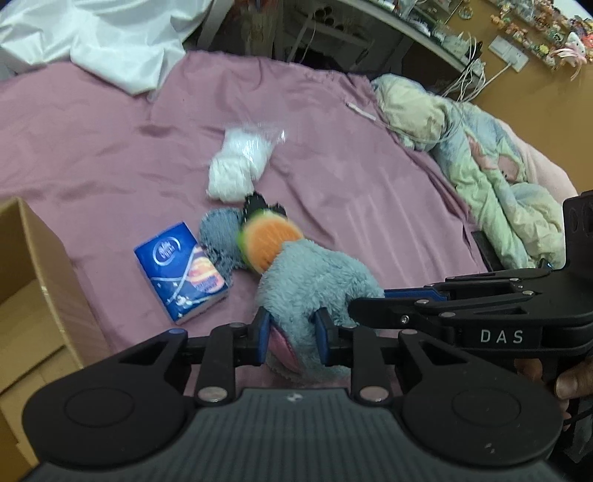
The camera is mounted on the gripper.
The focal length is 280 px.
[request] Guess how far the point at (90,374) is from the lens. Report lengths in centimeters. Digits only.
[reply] 5.4
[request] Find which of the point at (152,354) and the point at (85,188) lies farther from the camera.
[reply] point at (85,188)
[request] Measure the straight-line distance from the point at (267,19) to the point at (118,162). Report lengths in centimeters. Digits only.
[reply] 75.8
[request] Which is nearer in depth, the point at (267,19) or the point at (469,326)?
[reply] point at (469,326)
